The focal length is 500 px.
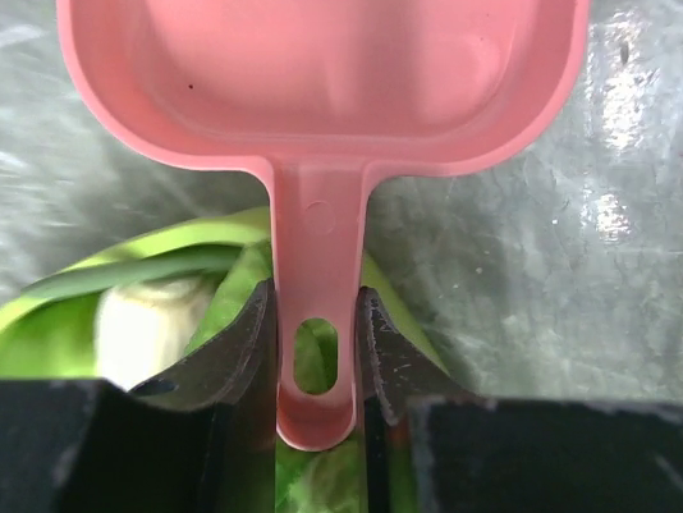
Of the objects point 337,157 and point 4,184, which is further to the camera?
point 4,184

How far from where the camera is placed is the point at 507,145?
129 millimetres

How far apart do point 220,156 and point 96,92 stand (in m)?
0.04

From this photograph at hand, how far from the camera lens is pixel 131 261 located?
202 millimetres

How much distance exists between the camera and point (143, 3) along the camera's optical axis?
139mm

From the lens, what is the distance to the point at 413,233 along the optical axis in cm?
25.9

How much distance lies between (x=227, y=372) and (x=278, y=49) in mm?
103

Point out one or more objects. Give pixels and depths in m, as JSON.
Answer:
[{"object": "pink dustpan", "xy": [324, 33], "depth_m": 0.151}]

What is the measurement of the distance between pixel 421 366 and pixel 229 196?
8.14 inches

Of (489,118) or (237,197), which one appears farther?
(237,197)

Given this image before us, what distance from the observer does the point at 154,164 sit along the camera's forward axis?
279mm

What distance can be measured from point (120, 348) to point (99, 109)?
0.384ft

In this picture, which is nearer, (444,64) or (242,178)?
(444,64)

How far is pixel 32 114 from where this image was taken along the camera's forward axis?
284 mm

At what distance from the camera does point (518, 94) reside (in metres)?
0.14

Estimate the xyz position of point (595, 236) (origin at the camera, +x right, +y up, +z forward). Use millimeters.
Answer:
(121, 10, 236)

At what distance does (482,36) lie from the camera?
149 millimetres

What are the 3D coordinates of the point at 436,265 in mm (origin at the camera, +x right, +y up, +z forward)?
(50, -5, 265)
